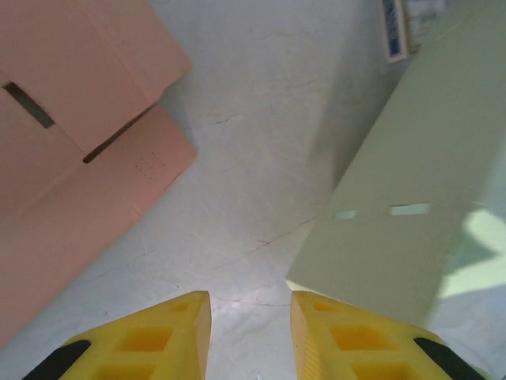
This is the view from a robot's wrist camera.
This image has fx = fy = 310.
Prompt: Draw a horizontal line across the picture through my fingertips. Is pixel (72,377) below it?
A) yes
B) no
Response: A

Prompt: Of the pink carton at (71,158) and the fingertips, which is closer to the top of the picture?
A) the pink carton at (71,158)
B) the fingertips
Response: A

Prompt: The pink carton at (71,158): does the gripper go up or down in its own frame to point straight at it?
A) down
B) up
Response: B

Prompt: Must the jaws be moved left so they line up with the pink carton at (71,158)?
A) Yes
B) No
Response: A

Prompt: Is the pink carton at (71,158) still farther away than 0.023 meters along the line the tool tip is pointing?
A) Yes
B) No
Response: A

